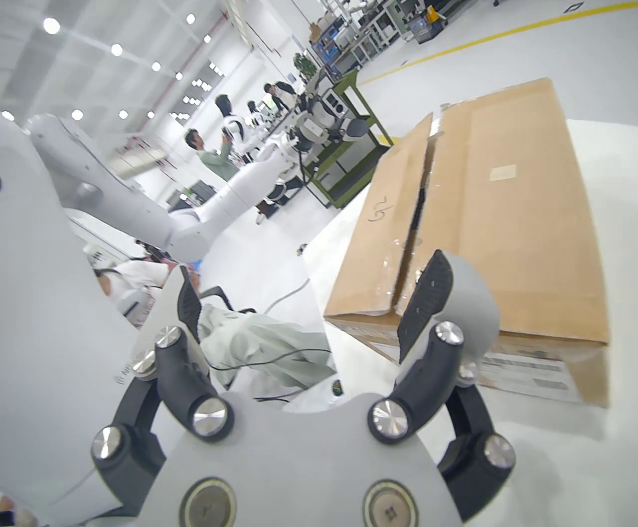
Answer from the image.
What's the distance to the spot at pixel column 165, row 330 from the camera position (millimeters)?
80 millimeters
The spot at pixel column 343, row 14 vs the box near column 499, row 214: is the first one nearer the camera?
no
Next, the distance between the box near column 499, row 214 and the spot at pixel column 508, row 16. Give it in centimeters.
366.0 centimeters
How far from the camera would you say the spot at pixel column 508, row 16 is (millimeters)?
2140 millimeters
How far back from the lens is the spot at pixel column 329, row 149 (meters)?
1.851 meters
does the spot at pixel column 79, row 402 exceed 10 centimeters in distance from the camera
yes
